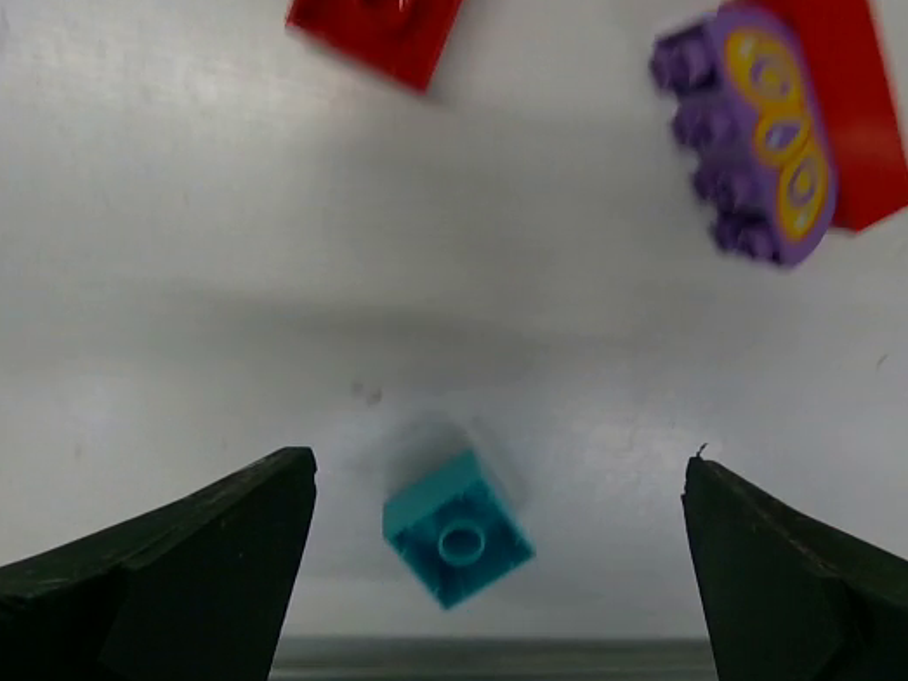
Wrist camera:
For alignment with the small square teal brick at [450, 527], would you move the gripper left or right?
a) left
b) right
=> a
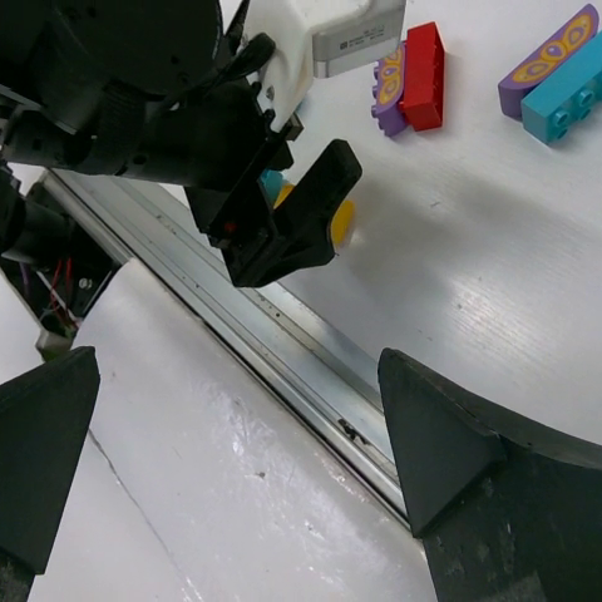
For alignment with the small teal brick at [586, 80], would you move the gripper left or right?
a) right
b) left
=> a
